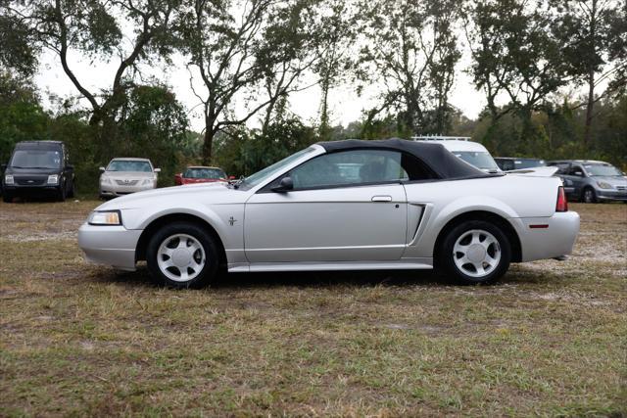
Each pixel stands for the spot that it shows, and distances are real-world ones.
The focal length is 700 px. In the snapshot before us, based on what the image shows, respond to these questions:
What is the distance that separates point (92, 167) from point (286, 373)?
1025 inches

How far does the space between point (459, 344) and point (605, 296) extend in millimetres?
2533

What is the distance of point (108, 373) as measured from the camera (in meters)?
3.77

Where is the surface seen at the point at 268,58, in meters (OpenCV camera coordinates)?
(-2.31, -7.83, 36.34)

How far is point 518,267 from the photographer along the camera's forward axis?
318 inches

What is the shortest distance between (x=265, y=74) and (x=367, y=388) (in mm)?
34083

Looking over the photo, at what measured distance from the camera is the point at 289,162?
6719mm

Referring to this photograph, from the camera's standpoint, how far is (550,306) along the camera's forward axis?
5.79m

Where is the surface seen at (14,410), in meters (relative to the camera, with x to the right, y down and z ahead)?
(-1.36, 0.92, 3.19)

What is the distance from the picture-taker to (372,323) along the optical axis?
511 cm

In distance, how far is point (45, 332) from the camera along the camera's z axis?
184 inches

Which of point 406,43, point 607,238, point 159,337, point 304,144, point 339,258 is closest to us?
point 159,337

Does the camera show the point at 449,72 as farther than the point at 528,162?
Yes

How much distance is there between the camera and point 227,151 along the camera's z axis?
34.6 m

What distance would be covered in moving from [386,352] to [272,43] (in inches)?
1309

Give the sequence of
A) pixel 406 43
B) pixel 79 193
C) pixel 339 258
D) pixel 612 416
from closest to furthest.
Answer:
pixel 612 416 < pixel 339 258 < pixel 79 193 < pixel 406 43

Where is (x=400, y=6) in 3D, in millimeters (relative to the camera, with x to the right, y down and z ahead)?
(5099, -11926, 41188)

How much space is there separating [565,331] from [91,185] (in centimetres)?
2474

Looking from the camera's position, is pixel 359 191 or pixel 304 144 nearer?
pixel 359 191

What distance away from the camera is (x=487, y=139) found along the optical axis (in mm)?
39719

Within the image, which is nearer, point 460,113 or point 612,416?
point 612,416

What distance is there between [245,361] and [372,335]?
3.38 ft

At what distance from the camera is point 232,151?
33.4 m
